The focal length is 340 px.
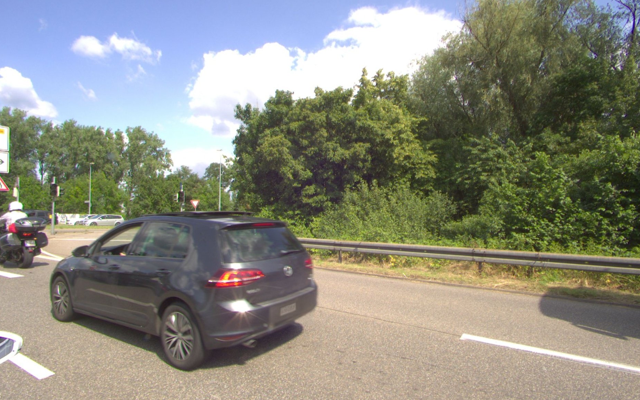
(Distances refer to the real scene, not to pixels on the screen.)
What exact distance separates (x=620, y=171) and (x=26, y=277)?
15.3m

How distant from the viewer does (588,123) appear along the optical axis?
50.7 feet

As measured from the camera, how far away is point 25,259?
8774 millimetres

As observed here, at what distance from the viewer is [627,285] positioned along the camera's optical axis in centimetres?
696

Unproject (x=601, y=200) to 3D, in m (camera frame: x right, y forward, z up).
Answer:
(8.31, 9.93, -0.01)

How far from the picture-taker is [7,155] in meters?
18.8

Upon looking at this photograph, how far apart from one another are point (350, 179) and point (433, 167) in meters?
6.24

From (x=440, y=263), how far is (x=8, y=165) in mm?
22926

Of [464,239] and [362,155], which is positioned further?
[362,155]

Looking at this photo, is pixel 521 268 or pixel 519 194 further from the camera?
pixel 519 194

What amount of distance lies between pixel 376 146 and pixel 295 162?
7.48 m

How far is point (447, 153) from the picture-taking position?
24.6 m

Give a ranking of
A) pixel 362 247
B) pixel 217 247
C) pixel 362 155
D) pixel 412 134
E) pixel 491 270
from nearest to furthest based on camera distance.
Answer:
pixel 217 247
pixel 491 270
pixel 362 247
pixel 362 155
pixel 412 134

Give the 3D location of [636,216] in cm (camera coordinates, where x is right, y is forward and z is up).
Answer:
(883, 940, -45)

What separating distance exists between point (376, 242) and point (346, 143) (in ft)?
52.0

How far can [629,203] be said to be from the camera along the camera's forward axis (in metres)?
10.2

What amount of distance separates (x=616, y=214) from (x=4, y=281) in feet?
49.8

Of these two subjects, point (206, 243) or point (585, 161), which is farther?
point (585, 161)

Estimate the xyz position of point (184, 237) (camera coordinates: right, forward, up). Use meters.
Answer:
(-1.38, 3.45, -0.37)

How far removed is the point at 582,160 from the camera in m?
11.3

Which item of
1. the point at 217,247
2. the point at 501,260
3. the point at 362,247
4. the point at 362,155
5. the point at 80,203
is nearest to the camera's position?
the point at 217,247

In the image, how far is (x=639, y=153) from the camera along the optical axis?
30.8 feet

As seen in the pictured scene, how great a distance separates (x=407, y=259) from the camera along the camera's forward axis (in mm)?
9720
